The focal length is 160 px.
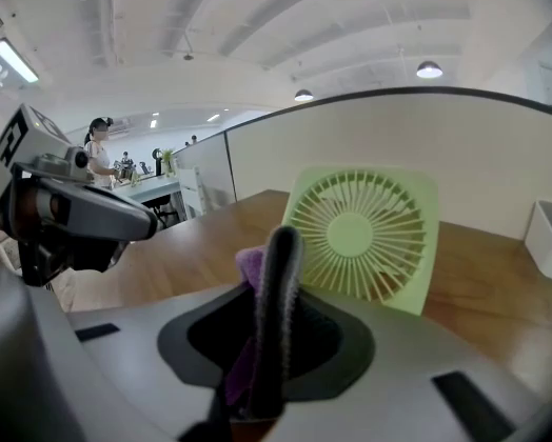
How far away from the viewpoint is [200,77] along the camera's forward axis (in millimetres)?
2664

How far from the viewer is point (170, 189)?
1.020m

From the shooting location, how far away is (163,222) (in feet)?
7.143

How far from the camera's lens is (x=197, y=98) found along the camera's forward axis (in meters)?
2.878

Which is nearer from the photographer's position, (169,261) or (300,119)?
(169,261)

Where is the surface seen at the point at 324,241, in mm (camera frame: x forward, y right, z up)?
(130, 41, -18)

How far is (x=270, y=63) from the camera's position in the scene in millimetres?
3180

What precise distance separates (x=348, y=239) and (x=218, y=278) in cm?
17.8

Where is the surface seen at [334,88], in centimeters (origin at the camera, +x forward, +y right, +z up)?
(411.8, 202.8, 442.3)

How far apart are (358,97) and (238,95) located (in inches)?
178.16

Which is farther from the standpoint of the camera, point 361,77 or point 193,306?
point 361,77

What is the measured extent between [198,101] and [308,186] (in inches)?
172.37

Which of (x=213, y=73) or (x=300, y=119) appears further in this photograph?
(x=213, y=73)

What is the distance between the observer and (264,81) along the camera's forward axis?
3531mm

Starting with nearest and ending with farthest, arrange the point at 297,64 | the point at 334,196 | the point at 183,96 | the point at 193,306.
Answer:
1. the point at 193,306
2. the point at 334,196
3. the point at 183,96
4. the point at 297,64

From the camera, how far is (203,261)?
0.247m

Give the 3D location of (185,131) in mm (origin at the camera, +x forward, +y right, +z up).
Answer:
(3952, -2763, 2705)

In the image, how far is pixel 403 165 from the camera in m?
0.269

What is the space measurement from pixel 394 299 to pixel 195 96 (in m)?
4.525

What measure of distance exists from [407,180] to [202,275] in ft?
0.875

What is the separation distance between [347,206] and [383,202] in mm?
30

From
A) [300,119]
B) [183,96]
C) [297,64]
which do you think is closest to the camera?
[300,119]

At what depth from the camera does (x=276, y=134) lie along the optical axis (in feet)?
1.545
